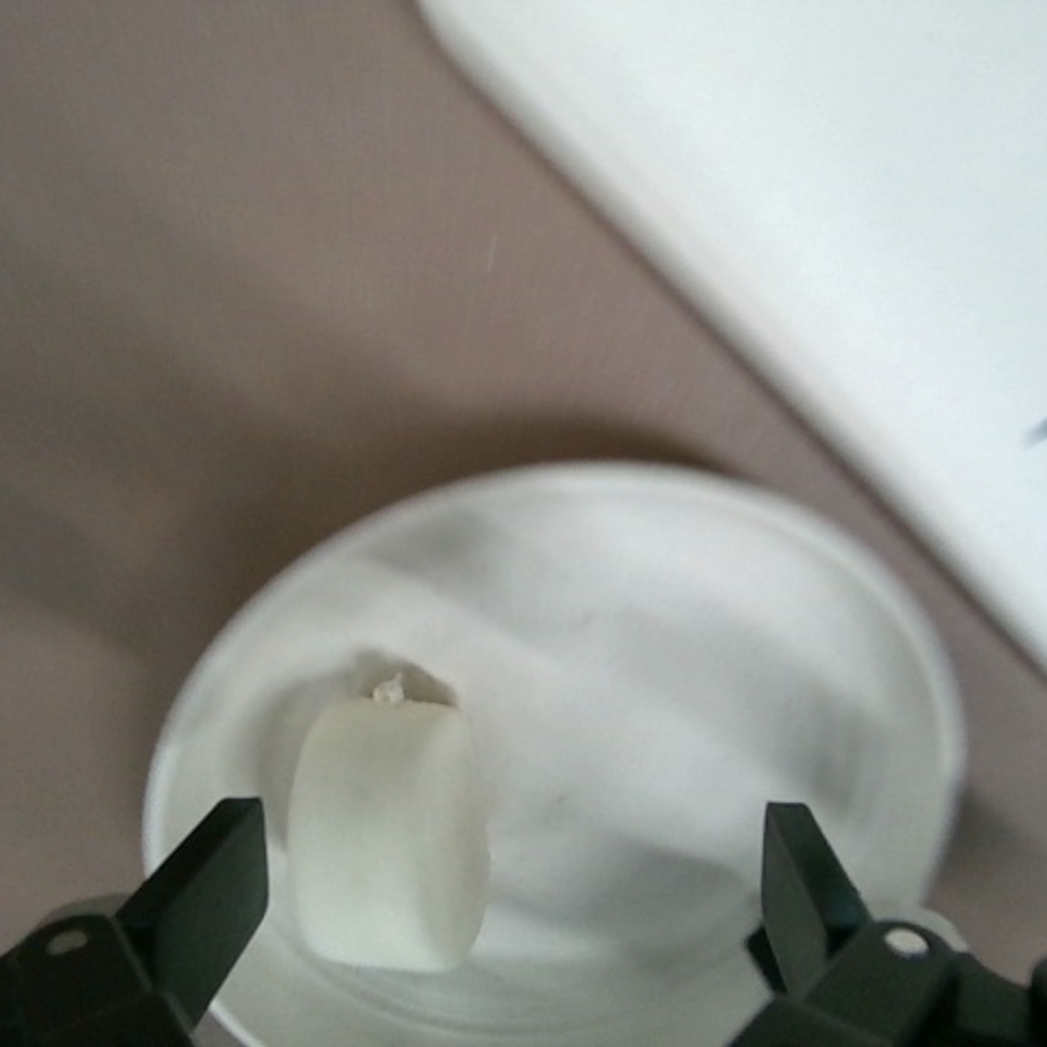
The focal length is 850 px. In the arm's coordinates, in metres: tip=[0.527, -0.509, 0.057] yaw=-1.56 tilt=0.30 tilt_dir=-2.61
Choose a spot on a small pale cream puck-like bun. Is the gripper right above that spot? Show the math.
Small pale cream puck-like bun: pixel (387, 843)
Spot straight below the gripper: (495, 719)
Error right in the image ≈ -0.025 m
Error up in the image ≈ -0.006 m
Image right, in the arm's axes = (cos(yaw), sin(yaw)) = (cos(-1.56), sin(-1.56)) = (0.011, -1.000)
Image up, in the arm's axes = (-sin(yaw), cos(yaw)) = (1.000, 0.011)
Move = error right * image right + error up * image up = -0.025 * (0.011, -1.000) + (-0.006) * (1.000, 0.011) = (-0.006, 0.025) m
New position = tip + move = (0.527, -0.509) + (-0.006, 0.025) = (0.521, -0.484) m
Length of the move = sqrt((-0.006)^2 + 0.025^2) = 0.026 m
Lined up (within 0.02 m)? 0.026 >= 0.02, so no
